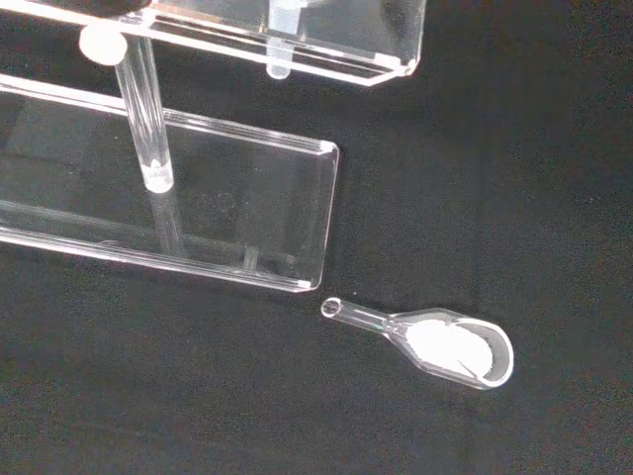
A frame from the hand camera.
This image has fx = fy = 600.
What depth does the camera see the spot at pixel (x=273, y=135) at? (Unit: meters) Approx. 0.376 meters
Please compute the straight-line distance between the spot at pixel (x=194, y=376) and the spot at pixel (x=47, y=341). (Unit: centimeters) Approx. 7.6 centimeters
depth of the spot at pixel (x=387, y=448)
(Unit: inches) Approx. 12.4 inches
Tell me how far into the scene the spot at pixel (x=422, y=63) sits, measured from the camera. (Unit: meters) Approx. 0.415 meters
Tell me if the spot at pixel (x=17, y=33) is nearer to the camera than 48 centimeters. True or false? True
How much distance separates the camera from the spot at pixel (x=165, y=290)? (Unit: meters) Approx. 0.328 meters
